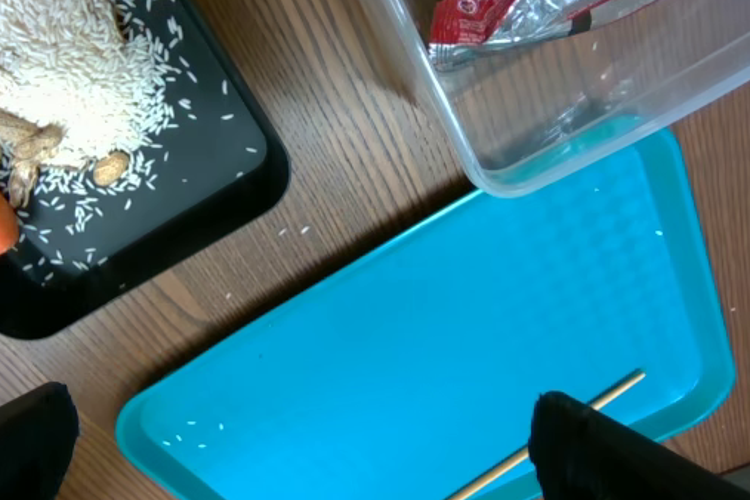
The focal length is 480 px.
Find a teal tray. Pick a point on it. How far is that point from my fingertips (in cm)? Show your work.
Where the fingertips would meet: pixel (300, 409), depth ≈ 9.5 cm
Teal tray: pixel (357, 403), depth ≈ 36.5 cm
Ahead = object depth - fingertip depth = 36.5 - 9.5 = 27.0 cm
Right of the fingertips ≈ 4.1 cm
Down from the fingertips ≈ 9.1 cm
Distance = √(ahead² + right² + down²) = √(27.0² + 4.1² + 9.1²) = 28.8 cm
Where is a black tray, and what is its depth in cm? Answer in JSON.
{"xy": [219, 184], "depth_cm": 27.6}
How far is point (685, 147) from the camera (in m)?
0.30
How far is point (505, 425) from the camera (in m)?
0.40
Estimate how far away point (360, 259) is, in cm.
29.4
